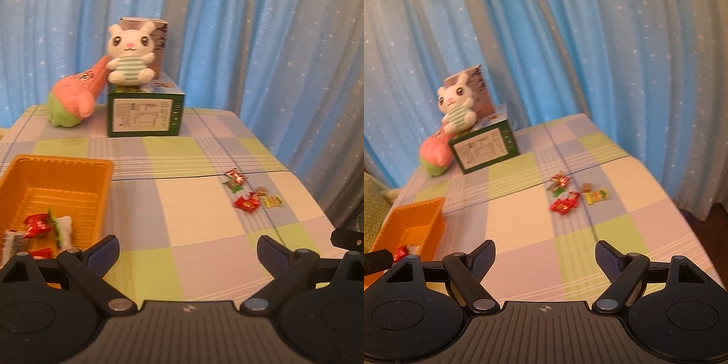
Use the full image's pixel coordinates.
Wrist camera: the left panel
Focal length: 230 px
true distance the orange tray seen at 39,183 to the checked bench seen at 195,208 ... 32.1 cm
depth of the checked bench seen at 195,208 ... 45.2 cm
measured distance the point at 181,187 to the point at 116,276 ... 23.8 cm
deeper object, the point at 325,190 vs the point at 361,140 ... the point at 325,190
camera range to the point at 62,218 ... 36.2 cm
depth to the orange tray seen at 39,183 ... 40.6 cm
